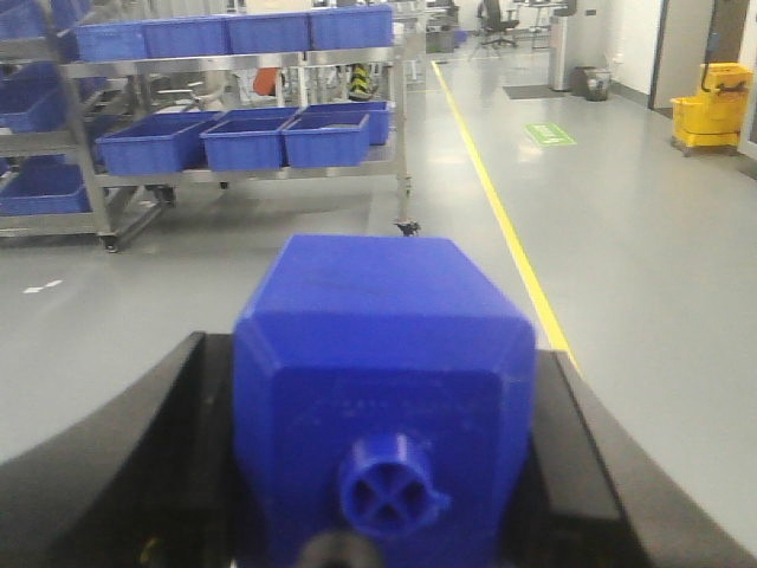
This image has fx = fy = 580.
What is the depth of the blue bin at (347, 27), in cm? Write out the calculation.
True size ≈ 33.1 cm
Edges: (311, 30), (391, 25)
Size in pixels = √((391 - 311)² + (30 - 25)²) = 80 px
Distance = focal length · true size / size in pixels = 580 · 33.1 / 80 = 240.0 cm
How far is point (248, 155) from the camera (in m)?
2.539
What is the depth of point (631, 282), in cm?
221.0
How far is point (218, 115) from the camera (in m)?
2.966
